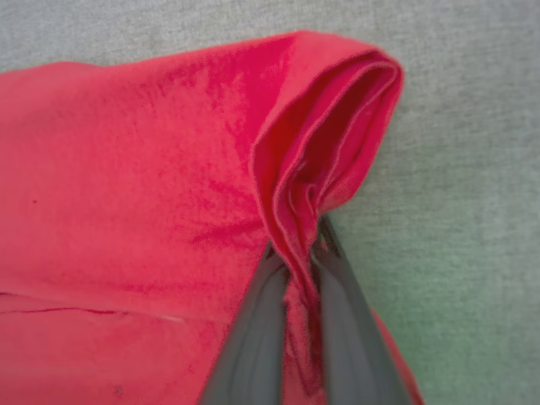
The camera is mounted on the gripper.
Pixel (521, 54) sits 2.9 inches from the camera.
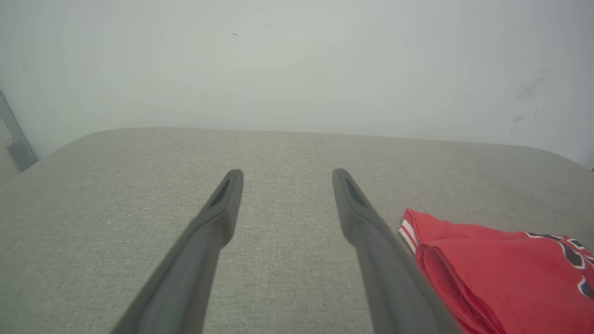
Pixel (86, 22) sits 18.5 inches from the camera.
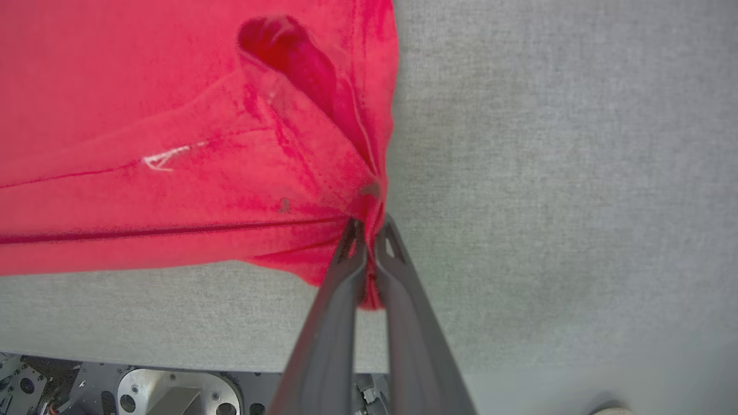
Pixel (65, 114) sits 4.5 inches from the camera.
